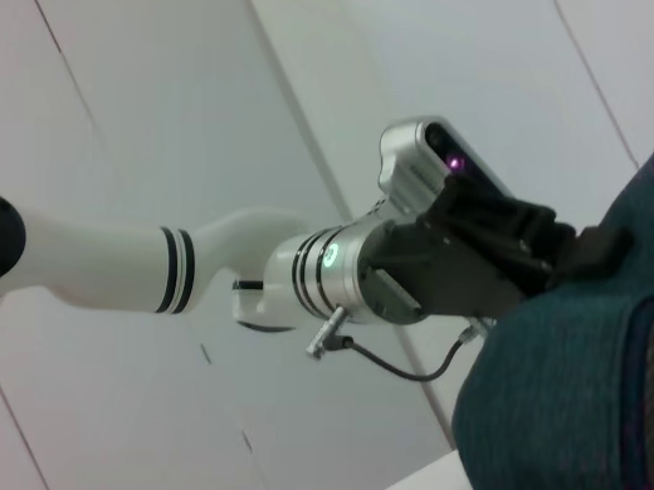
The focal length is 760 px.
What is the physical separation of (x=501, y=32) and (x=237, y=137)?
2.721ft

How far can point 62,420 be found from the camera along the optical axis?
147.7 cm

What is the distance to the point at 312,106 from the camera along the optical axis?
1492 mm

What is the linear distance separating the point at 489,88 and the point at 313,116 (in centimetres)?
66.0

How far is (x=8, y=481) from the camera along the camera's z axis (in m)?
1.446

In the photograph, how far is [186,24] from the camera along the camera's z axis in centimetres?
158.9

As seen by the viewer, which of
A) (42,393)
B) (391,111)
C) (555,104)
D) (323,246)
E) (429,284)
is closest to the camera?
(429,284)

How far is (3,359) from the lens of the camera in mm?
1478

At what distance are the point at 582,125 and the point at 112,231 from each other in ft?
1.634

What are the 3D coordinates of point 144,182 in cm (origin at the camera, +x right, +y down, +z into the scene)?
(-36.9, -12.6, 154.4)

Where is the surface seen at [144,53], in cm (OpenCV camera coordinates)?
(-37.3, -39.1, 157.3)

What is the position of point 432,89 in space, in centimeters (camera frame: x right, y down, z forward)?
(13.8, -20.4, 100.8)

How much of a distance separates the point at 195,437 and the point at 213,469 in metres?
0.071

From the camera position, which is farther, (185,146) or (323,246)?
(185,146)

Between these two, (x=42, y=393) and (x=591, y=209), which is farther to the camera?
(x=42, y=393)

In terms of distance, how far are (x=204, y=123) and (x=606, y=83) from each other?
99.4cm

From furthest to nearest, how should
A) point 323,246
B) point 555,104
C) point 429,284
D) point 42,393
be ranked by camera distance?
point 42,393, point 555,104, point 323,246, point 429,284

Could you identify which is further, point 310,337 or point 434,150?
point 310,337

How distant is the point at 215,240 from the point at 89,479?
1.115 metres

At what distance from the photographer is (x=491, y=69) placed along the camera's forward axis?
34.41 inches

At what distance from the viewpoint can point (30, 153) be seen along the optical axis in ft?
5.005

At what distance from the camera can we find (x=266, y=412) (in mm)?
1522

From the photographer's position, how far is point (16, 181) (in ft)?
4.976
